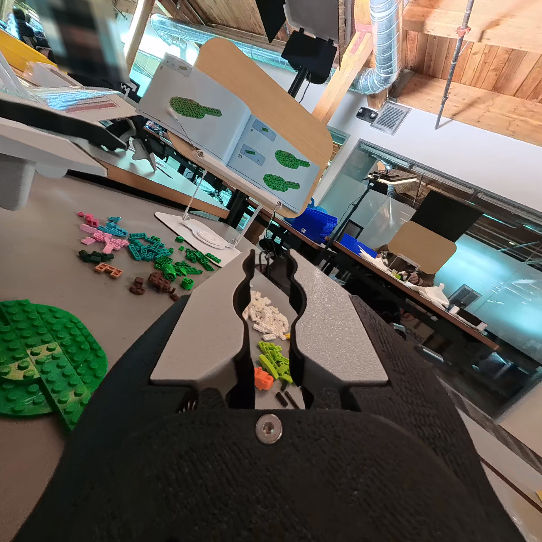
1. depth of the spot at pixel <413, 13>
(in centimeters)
228.8 cm
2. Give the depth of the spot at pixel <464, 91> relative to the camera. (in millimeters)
3032 mm
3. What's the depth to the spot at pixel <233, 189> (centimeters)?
223.4 cm
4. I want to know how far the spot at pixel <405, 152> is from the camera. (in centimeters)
342.0 cm
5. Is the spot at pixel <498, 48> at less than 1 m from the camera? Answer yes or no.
No
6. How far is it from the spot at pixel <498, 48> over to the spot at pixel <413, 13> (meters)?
1.046 m
